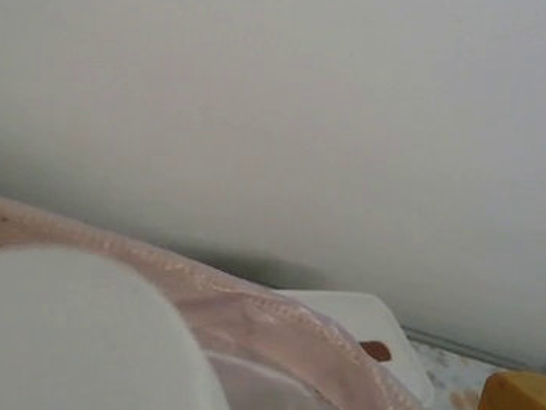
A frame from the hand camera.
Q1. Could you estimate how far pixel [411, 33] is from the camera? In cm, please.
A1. Maybe 54.3 cm.

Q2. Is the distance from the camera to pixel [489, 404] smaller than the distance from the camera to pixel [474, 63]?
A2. yes

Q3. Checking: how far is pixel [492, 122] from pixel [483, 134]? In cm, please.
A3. Best guess: 1.6 cm.

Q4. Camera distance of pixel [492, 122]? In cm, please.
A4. 64.4 cm.

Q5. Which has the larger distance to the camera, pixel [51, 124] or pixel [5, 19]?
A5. My answer is pixel [51, 124].

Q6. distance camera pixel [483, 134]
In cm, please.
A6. About 65.5 cm.

